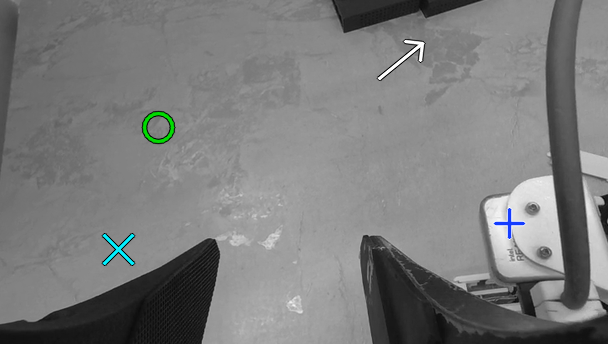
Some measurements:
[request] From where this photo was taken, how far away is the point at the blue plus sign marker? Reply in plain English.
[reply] From where the picture was taken, the point at the blue plus sign marker is about 0.156 metres away.
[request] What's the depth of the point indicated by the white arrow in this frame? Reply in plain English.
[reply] The point indicated by the white arrow sits 0.441 metres from the camera.
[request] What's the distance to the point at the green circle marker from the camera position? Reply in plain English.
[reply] The depth of the point at the green circle marker is 0.447 metres.
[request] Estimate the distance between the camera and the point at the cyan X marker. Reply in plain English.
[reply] The distance between the lens and the point at the cyan X marker is 0.395 metres.
